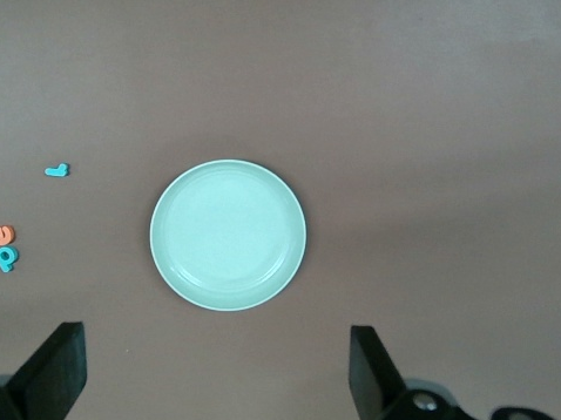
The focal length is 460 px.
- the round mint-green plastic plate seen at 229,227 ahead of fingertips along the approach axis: 17 inches
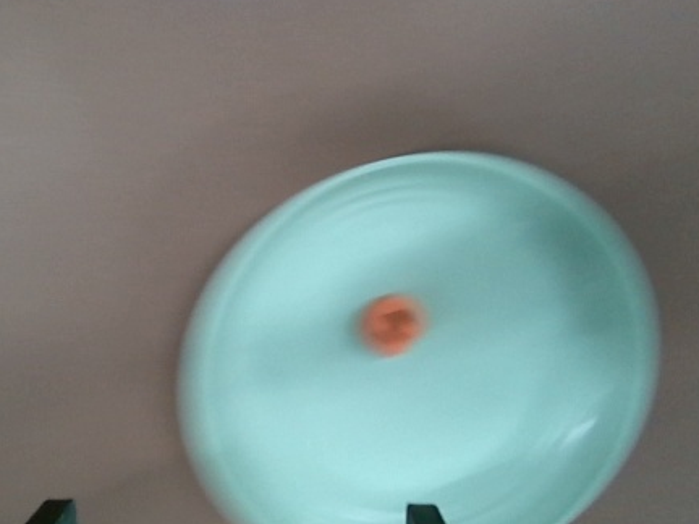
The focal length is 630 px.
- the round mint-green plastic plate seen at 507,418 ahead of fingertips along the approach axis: 5 inches
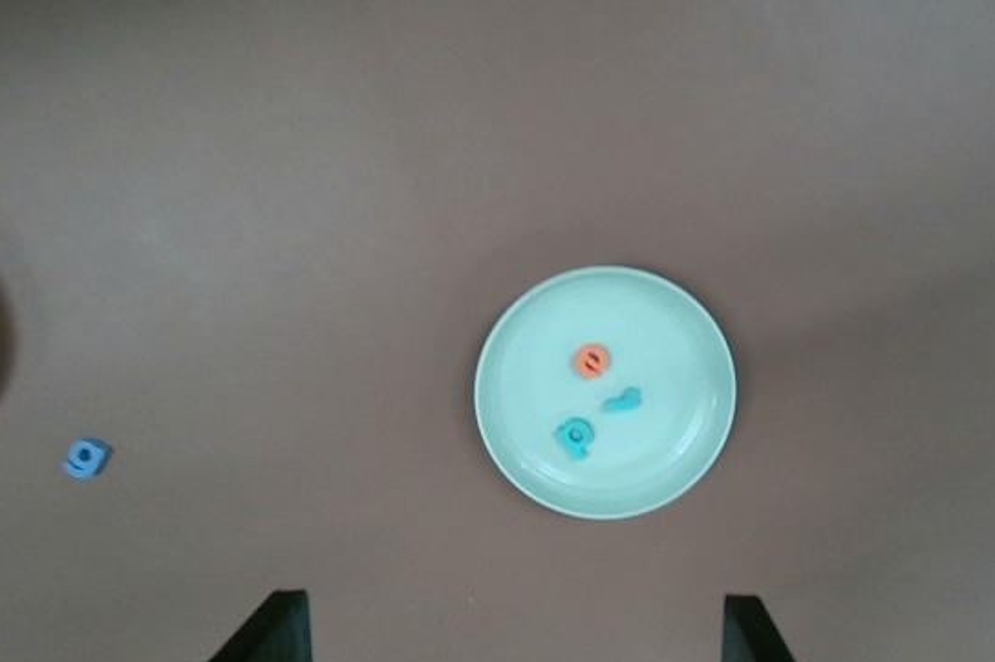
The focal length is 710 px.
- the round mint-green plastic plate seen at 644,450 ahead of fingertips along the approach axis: 16 inches
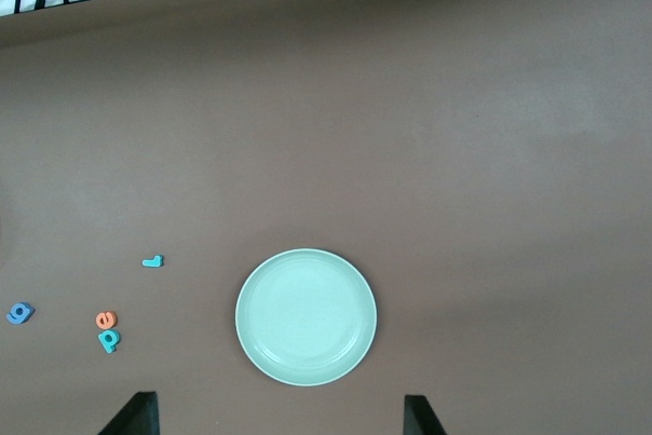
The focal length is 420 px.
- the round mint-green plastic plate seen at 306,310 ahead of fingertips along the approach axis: 17 inches
